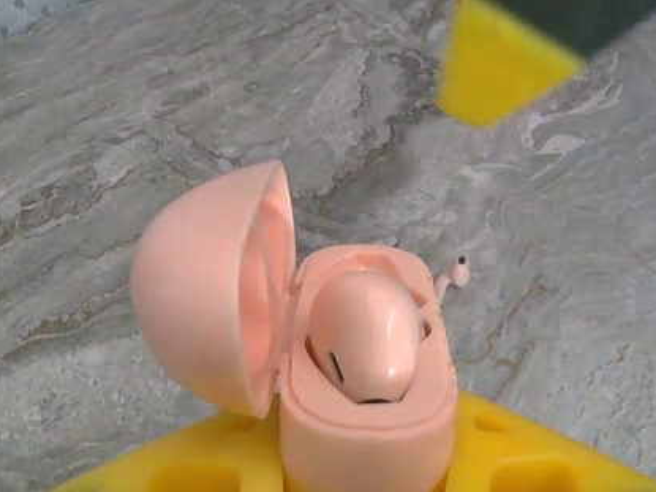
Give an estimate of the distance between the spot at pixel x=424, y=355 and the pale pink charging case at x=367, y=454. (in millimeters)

14 mm.

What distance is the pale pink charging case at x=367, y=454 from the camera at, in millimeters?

63 mm.

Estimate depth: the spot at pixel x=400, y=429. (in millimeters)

62 mm.

